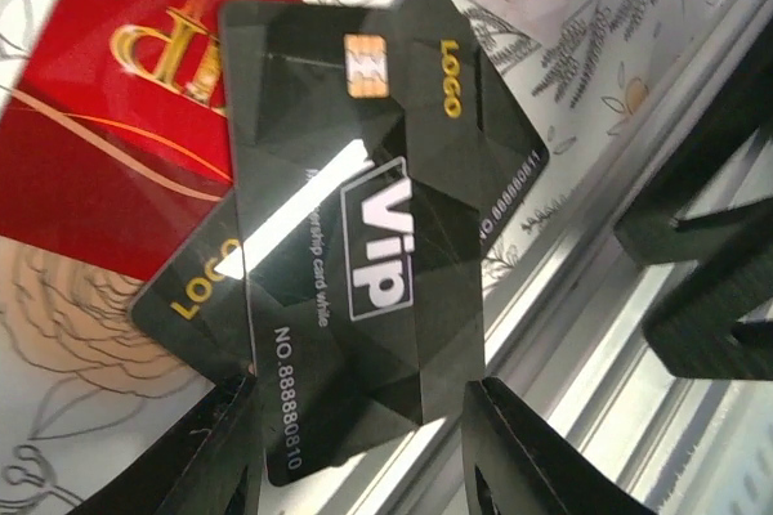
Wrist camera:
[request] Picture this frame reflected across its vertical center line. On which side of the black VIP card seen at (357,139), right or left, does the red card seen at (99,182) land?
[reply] Right
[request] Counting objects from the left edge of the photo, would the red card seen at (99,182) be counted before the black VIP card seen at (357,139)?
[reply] Yes
